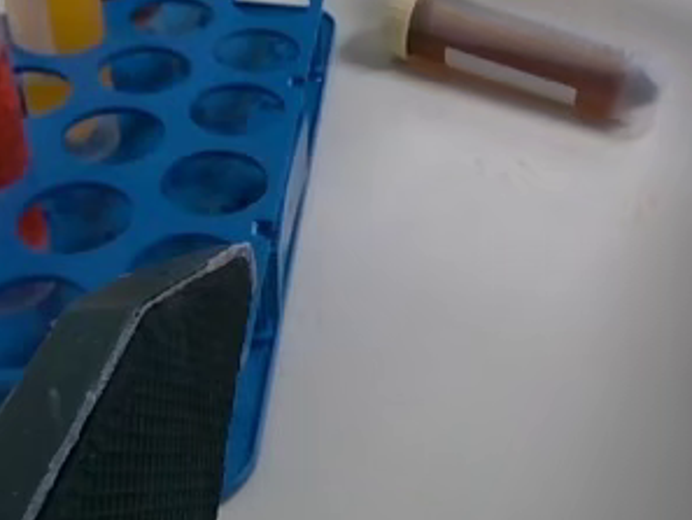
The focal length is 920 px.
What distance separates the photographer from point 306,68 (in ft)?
0.97

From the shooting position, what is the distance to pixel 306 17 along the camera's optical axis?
322mm

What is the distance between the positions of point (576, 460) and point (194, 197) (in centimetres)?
12.4

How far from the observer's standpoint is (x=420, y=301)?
280 mm

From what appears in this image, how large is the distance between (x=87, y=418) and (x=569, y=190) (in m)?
0.28

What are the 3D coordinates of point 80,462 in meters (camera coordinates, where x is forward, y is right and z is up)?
(0.065, -0.018, -0.014)

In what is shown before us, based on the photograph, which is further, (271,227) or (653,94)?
(653,94)

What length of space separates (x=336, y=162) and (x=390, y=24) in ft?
0.25

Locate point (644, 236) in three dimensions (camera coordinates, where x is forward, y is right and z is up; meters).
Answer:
(0.305, 0.102, 0.008)

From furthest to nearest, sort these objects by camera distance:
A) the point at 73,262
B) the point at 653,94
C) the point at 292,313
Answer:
the point at 653,94
the point at 292,313
the point at 73,262

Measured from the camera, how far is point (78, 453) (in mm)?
65

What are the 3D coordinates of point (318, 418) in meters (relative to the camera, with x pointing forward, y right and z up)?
(0.247, -0.007, -0.041)

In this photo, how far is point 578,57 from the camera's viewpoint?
350 mm

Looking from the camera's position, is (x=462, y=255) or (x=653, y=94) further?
(x=653, y=94)

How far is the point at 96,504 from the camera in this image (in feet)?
0.22

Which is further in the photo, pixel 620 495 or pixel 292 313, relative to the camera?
pixel 292 313

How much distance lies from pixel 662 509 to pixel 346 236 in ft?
0.43

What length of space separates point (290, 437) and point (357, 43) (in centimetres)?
20.7

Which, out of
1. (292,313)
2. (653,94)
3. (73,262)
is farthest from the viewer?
(653,94)

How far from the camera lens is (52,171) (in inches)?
9.92

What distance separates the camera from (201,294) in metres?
0.09

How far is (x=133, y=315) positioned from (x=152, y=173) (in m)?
0.18

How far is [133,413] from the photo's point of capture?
0.240ft
